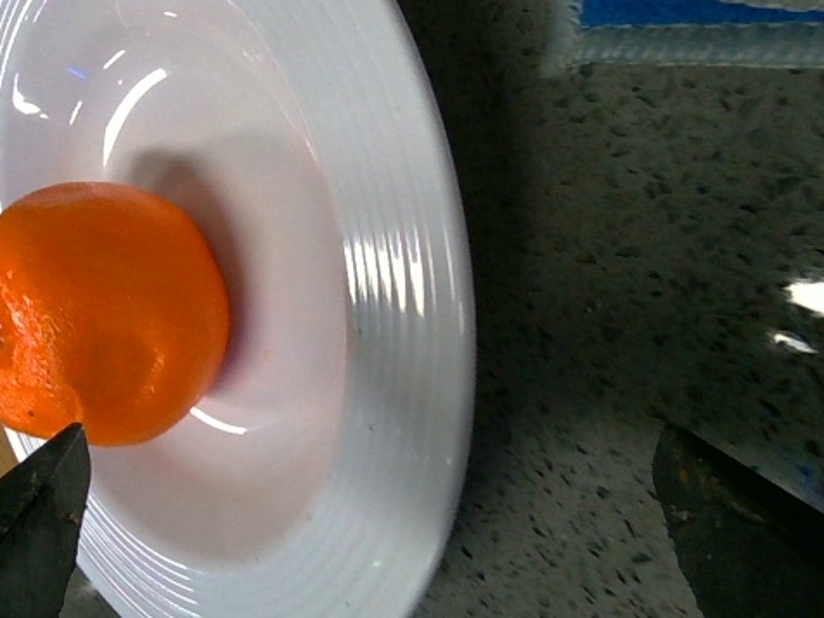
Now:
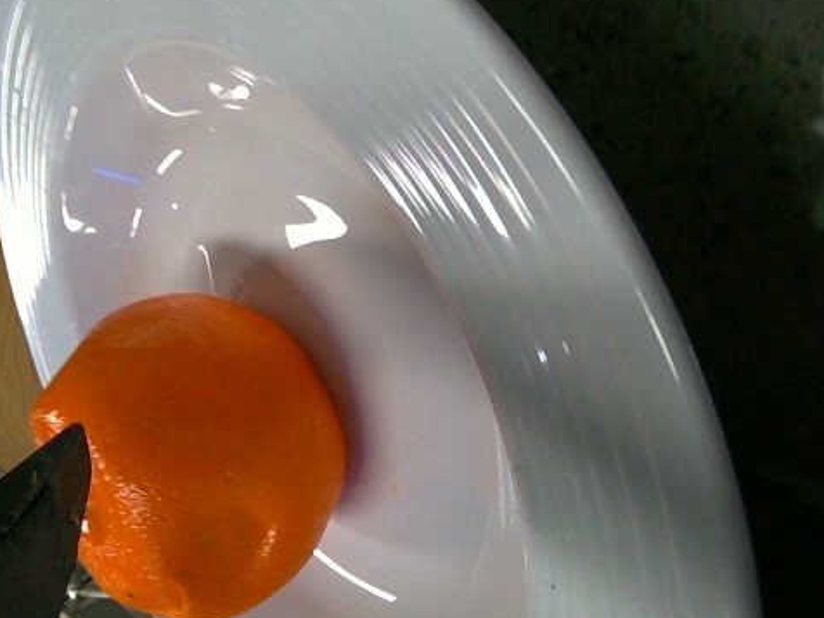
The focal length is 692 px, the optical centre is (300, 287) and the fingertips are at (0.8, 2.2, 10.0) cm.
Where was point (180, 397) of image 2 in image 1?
[96, 237]
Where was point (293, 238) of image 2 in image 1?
[207, 139]
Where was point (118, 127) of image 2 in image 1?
[75, 21]
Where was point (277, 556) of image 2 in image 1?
[163, 384]
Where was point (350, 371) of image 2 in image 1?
[240, 256]
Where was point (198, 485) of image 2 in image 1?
[101, 302]
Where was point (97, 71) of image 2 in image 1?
out of view
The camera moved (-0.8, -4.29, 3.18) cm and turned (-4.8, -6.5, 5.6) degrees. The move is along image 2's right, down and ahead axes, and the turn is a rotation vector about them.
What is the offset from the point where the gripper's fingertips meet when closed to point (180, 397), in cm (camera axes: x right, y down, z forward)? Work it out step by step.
Match in image 1: (96, 237)
Lens distortion: small
Corrected for the turn = (96, 237) rotated by (4.8, 6.5, -5.6) degrees = (171, 196)
Parallax in y = 196 - 397 = -201 px
Pixels from centre = 196 - 287 = -91 px
Depth = (focal length * move down - pixels from centre * move ahead) / parallax = (692 * (-4.29) - (-91) * 3.18) / (-201) = (-2968.68 - (-289.38)) / (-201) = -2679.3 / (-201) = 13.3 cm
Right of the camera = (x - centre x) * depth / focal length = (180 - 300) * 13.3 / 692 = -2.3 cm
Down from the camera = (y - centre y) * depth / focal length = (397 - 287) * 13.3 / 692 = 2.1 cm
From the fingertips = (right, down, depth) - fingertips = (-2.3, 2.1, 13.3) - (0.8, 2.2, 10.0) = (-3.1, -0.1, 3.3) cm
Between the fingers? no
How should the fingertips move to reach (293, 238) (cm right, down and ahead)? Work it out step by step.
Match in image 1: (207, 139)
Lens distortion: small
Corrected for the turn = (207, 139) rotated by (4.8, 6.5, -5.6) degrees = (268, 85)
Parallax in y = 85 - 238 = -153 px
Pixels from centre = 85 - 287 = -202 px
Depth = (focal length * move down - pixels from centre * move ahead) / parallax = (692 * (-4.29) - (-202) * 3.18) / (-153) = (-2968.68 - (-642.36)) / (-153) = -2326.32 / (-153) = 15.2 cm
Right of the camera = (x - centre x) * depth / focal length = (293 - 300) * 15.2 / 692 = -0.2 cm
Down from the camera = (y - centre y) * depth / focal length = (238 - 287) * 15.2 / 692 = -1.1 cm
From the fingertips = (right, down, depth) - fingertips = (-0.2, -1.1, 15.2) - (0.8, 2.2, 10.0) = (-1.0, -3.3, 5.2) cm
Between the fingers? no
